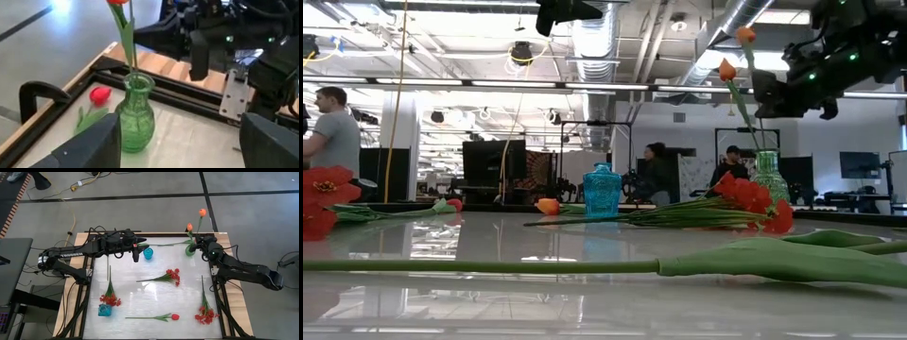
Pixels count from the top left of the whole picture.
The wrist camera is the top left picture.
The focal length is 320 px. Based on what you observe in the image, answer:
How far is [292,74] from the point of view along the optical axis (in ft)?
1.83

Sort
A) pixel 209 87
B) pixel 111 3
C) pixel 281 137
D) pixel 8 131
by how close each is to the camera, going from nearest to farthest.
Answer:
pixel 281 137 < pixel 111 3 < pixel 209 87 < pixel 8 131

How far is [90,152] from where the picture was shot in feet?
0.25

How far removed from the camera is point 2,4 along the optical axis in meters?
2.87

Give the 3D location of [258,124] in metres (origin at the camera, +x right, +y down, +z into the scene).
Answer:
(0.032, 0.012, 0.094)

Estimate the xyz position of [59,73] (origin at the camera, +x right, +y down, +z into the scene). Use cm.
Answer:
(-59.5, -7.3, 211.2)

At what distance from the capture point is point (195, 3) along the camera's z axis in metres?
0.42

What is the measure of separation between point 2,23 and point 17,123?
122.1cm

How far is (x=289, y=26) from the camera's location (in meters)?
0.42

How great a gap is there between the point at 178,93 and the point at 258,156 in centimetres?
60.3

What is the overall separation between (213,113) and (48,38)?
207.1 cm

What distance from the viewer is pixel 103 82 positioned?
698 mm

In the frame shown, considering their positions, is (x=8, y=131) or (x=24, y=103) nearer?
(x=24, y=103)

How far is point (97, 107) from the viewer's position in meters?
0.63

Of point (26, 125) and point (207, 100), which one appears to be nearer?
point (26, 125)

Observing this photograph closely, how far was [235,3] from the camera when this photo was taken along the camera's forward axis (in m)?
0.42

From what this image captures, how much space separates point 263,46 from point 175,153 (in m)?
0.24
